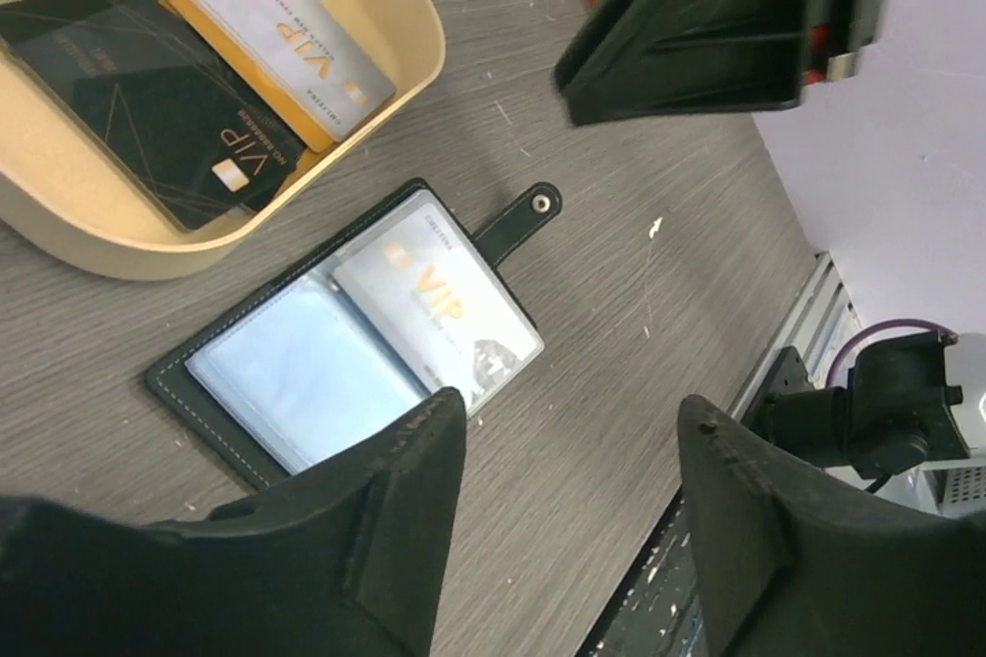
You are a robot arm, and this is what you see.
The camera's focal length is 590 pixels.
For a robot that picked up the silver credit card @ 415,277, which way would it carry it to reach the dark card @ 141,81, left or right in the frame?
left
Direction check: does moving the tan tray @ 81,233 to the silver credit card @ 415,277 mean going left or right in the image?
right
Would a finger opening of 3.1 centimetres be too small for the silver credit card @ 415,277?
yes
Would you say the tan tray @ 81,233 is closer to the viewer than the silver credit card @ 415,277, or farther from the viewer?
closer
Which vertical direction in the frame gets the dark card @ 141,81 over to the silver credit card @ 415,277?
down
